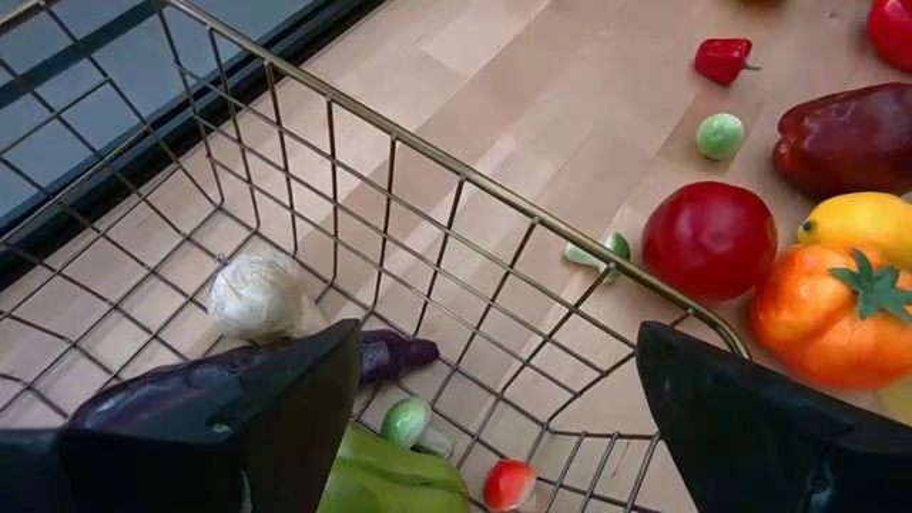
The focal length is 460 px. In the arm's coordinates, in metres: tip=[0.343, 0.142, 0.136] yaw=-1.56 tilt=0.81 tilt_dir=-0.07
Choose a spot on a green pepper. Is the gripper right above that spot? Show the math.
Green pepper: pixel (388, 479)
Where the gripper would land: (456, 422)
Offset right in the image ≈ -0.031 m
Offset up in the image ≈ -0.029 m
Image right, in the arm's axes = (cos(yaw), sin(yaw)) = (cos(-1.56), sin(-1.56)) = (0.011, -1.000)
Image up, in the arm's axes = (-sin(yaw), cos(yaw)) = (1.000, 0.011)
Move = offset right × image right + offset up × image up = -0.031 × (0.011, -1.000) + (-0.029) × (1.000, 0.011) = (-0.029, 0.031) m
Goal = tip + move = (0.343, 0.142) + (-0.029, 0.031) = (0.314, 0.173) m
Length of the move = √((-0.029)² + 0.031²) = 0.042 m
Lined up (within 0.02 m)? 0.042 ≥ 0.02, so no
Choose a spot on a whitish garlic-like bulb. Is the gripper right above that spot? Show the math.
Whitish garlic-like bulb: pixel (261, 305)
Where the gripper would land: (456, 422)
Offset right in the image ≈ -0.096 m
Offset up in the image ≈ 0.046 m
Image right, in the arm's axes = (cos(yaw), sin(yaw)) = (cos(-1.56), sin(-1.56)) = (0.011, -1.000)
Image up, in the arm's axes = (-sin(yaw), cos(yaw)) = (1.000, 0.011)
Move = offset right × image right + offset up × image up = -0.096 × (0.011, -1.000) + 0.046 × (1.000, 0.011) = (0.045, 0.097) m
Goal = tip + move = (0.343, 0.142) + (0.045, 0.097) = (0.388, 0.239) m
Length of the move = √(0.045² + 0.097²) = 0.107 m
Lined up (within 0.02 m)? 0.107 ≥ 0.02, so no
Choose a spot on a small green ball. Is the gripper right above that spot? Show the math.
Small green ball: pixel (720, 133)
Where the gripper would land: (456, 422)
Offset right in the image ≈ 0.180 m
Offset up in the image ≈ 0.187 m
Image right, in the arm's axes = (cos(yaw), sin(yaw)) = (cos(-1.56), sin(-1.56)) = (0.011, -1.000)
Image up, in the arm's axes = (-sin(yaw), cos(yaw)) = (1.000, 0.011)
Move = offset right × image right + offset up × image up = 0.180 × (0.011, -1.000) + 0.187 × (1.000, 0.011) = (0.189, -0.178) m
Goal = tip + move = (0.343, 0.142) + (0.189, -0.178) = (0.532, -0.036) m
Length of the move = √(0.189² + (-0.178)²) = 0.260 m
Lined up (within 0.02 m)? 0.260 ≥ 0.02, so no
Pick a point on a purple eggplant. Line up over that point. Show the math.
Purple eggplant: pixel (394, 354)
Where the gripper would land: (456, 422)
Offset right in the image ≈ -0.033 m
Offset up in the image ≈ 0.028 m
Image right, in the arm's axes = (cos(yaw), sin(yaw)) = (cos(-1.56), sin(-1.56)) = (0.011, -1.000)
Image up, in the arm's axes = (-sin(yaw), cos(yaw)) = (1.000, 0.011)
Move = offset right × image right + offset up × image up = -0.033 × (0.011, -1.000) + 0.028 × (1.000, 0.011) = (0.028, 0.033) m
Goal = tip + move = (0.343, 0.142) + (0.028, 0.033) = (0.371, 0.175) m
Length of the move = √(0.028² + 0.033²) = 0.043 m
Lined up already (within 0.02 m)? 0.043 ≥ 0.02, so no
